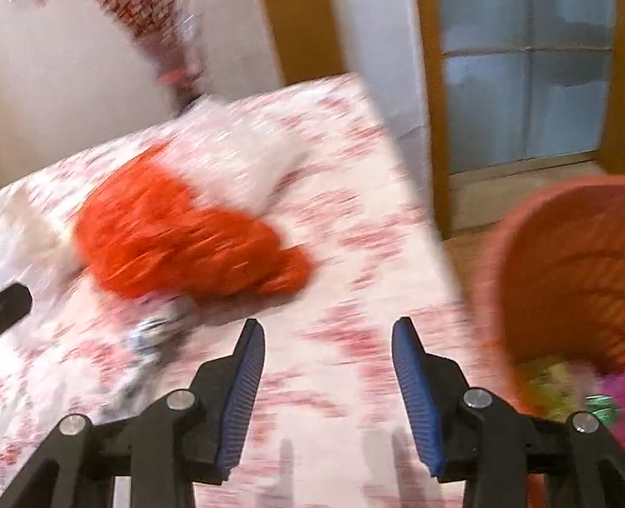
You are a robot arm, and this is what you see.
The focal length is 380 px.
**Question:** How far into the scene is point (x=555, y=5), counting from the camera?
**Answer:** Roughly 927 millimeters.

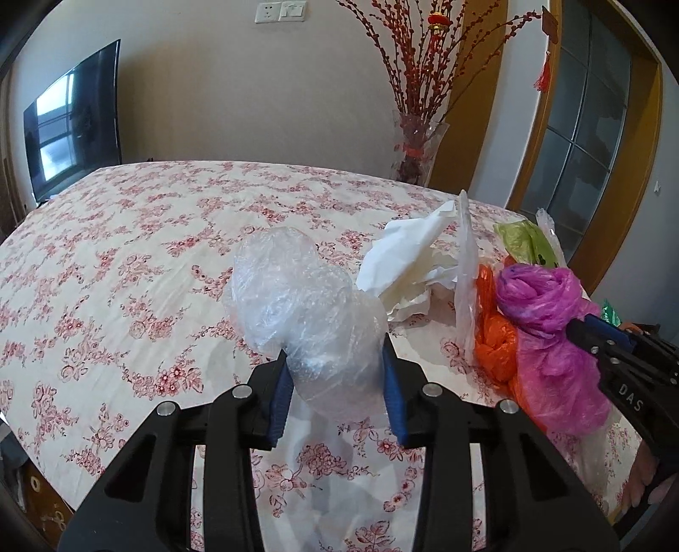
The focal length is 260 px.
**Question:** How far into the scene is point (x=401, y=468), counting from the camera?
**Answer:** Roughly 118 millimeters.

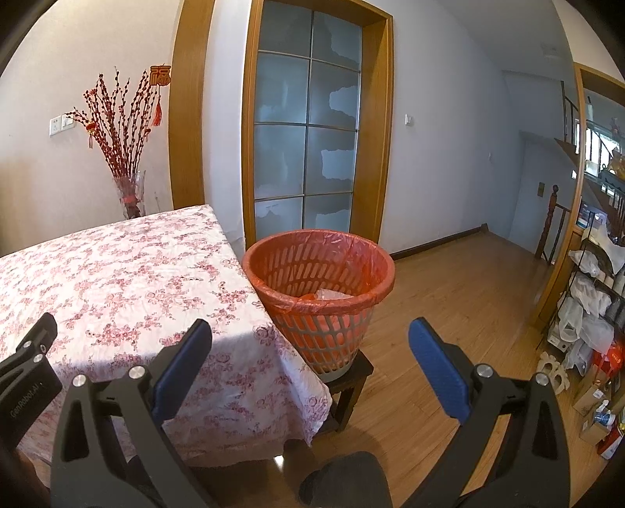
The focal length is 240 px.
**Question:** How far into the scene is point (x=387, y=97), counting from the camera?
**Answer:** Roughly 1336 millimeters.

